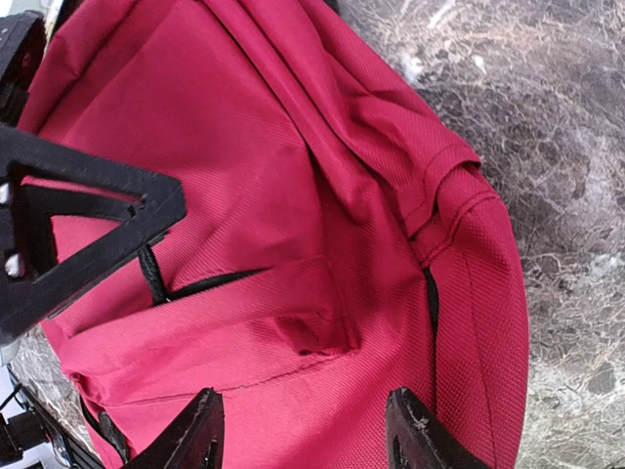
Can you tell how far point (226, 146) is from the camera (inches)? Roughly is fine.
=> 5 inches.
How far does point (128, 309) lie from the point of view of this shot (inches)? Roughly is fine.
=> 7 inches.
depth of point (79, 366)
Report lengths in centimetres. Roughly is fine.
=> 16 centimetres.
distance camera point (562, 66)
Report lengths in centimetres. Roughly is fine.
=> 10 centimetres.
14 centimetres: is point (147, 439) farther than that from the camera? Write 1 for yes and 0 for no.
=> 1
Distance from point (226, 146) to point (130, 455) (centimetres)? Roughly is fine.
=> 27 centimetres.
